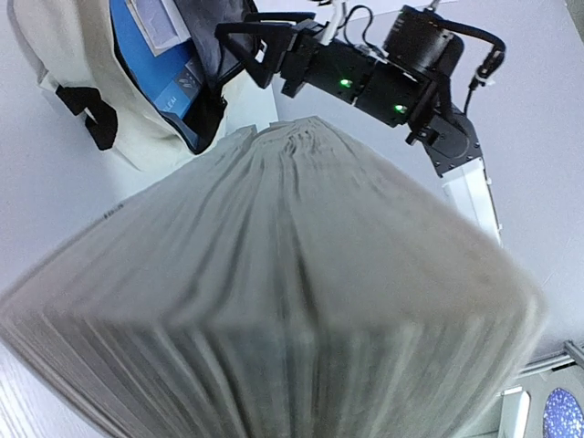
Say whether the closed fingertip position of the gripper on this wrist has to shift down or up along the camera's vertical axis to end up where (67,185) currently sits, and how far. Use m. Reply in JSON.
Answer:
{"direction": "up", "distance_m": 0.075}

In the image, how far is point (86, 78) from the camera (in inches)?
7.96

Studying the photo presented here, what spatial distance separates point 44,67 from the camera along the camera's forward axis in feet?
0.62

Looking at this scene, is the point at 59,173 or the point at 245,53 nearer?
the point at 59,173

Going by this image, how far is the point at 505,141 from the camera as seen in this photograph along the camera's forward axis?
0.63 metres

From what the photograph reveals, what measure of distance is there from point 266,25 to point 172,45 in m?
0.14

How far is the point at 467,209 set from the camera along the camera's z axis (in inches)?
13.00

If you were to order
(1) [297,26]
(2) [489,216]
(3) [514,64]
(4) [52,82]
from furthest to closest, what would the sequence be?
(3) [514,64]
(2) [489,216]
(1) [297,26]
(4) [52,82]

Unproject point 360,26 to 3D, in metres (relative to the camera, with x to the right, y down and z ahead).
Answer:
(0.214, -0.519, 0.743)

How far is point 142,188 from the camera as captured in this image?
0.30 metres

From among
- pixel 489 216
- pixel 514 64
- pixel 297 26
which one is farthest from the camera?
pixel 514 64

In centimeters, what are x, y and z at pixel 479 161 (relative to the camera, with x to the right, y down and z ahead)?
(21.4, -5.6, 29.1)

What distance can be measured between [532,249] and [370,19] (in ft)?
2.48

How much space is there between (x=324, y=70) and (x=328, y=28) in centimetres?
4.2

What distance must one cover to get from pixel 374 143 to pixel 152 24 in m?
0.60

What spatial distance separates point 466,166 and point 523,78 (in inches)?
24.19

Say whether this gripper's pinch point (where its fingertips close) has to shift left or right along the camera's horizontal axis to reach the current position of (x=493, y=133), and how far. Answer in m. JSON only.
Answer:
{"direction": "right", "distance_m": 0.527}

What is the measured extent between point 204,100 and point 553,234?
858 mm

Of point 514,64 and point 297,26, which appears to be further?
point 514,64

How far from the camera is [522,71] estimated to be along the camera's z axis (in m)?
0.60

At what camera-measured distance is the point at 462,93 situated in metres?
0.67

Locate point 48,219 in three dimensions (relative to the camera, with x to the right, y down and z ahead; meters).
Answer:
(-0.181, 0.005, 0.192)

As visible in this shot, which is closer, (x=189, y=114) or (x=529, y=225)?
(x=189, y=114)

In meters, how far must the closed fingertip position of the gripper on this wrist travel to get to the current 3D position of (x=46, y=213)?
0.21

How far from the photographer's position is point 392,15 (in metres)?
0.71

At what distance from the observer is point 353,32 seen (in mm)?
751

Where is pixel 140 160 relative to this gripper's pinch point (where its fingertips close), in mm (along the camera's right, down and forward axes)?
(-145, -105, 193)
